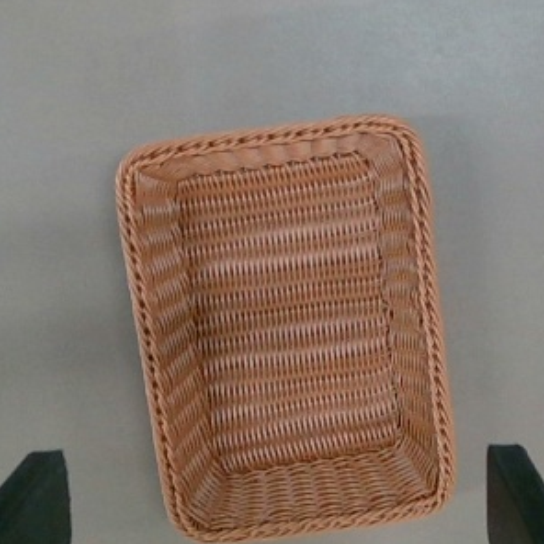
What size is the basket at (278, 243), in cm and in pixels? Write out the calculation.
True size ≈ 33.7 cm
Edges: (264, 131), (317, 530)
Size in the image = √((317 - 264)² + (530 - 131)²) = 403 px
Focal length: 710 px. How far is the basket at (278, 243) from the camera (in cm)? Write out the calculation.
Depth = focal length · true size / size in the image = 710 · 33.7 / 403 = 59.4 cm
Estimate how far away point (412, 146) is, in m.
0.554
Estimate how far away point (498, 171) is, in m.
0.619
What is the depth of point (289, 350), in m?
0.636
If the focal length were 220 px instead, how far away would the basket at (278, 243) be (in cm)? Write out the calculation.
Depth = focal length · true size / size in the image = 220 · 33.7 / 403 = 18.4 cm
